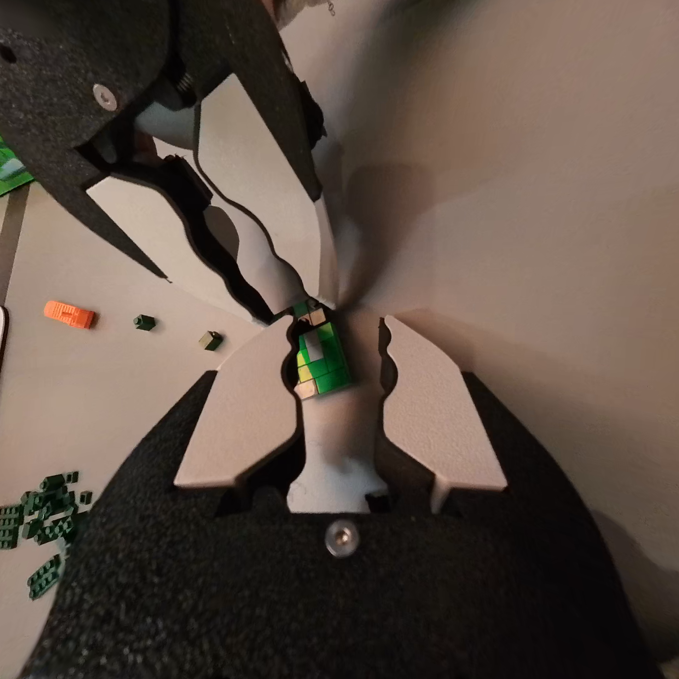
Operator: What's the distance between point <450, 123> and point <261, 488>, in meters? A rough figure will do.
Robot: 0.19 meters.
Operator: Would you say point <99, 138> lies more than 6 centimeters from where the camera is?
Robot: Yep.
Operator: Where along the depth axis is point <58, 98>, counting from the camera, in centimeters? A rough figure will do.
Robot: 8 centimeters.
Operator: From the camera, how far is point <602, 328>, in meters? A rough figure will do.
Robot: 0.11 meters.
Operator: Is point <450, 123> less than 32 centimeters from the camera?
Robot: Yep.
